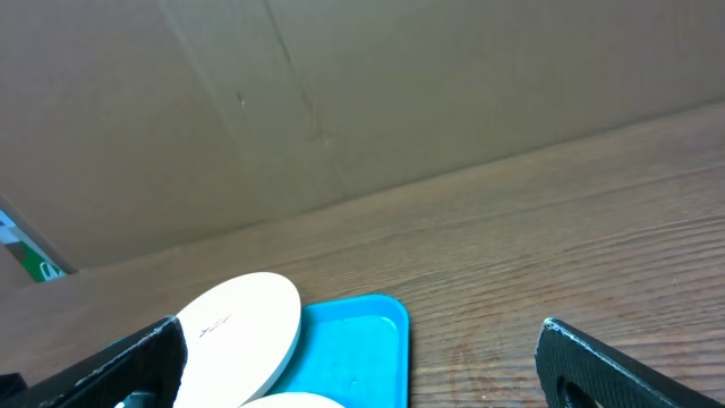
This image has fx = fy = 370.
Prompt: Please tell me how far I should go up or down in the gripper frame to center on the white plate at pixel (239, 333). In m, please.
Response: Down 0.23 metres.

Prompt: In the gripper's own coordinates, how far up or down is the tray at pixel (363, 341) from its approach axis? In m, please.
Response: Down 0.19 metres.

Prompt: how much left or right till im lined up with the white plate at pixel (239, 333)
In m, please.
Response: Left 0.13 metres.

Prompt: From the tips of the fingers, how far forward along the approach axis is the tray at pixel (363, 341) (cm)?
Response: Approximately 19 centimetres.

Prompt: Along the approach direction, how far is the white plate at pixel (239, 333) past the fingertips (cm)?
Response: Approximately 23 centimetres.

